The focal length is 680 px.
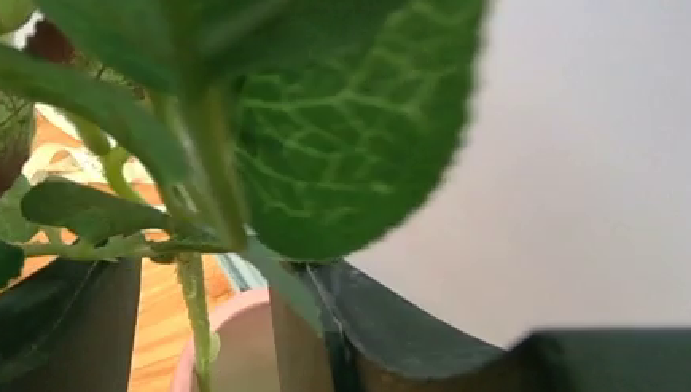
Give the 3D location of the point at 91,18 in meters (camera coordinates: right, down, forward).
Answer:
(-0.028, -0.020, 0.072)

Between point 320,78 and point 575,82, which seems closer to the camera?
point 320,78

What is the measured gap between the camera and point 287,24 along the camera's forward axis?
0.074 m

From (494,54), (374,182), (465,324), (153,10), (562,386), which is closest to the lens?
(562,386)

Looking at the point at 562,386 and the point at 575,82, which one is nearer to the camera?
the point at 562,386

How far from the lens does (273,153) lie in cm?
8.9

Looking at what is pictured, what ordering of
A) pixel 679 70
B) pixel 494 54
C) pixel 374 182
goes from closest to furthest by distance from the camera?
pixel 374 182
pixel 679 70
pixel 494 54

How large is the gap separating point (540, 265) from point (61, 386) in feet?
1.090

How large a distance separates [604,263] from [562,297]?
3.4 cm

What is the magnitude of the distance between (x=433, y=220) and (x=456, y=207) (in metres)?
0.024

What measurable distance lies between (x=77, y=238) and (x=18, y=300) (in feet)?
0.083

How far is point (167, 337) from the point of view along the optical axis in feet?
1.735

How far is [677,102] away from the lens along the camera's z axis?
0.294m

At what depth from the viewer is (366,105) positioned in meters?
0.083

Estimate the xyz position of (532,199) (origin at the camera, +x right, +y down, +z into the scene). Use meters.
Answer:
(0.091, 0.001, 0.369)

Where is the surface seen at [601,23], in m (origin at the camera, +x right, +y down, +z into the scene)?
(0.104, -0.073, 0.305)

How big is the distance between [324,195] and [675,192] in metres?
0.255

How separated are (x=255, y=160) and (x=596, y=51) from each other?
0.842ft

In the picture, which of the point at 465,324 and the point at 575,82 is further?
the point at 465,324

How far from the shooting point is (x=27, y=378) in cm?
6.0

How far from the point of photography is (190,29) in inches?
2.85

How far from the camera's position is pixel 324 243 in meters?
0.096

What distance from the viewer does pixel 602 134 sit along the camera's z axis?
32.5cm
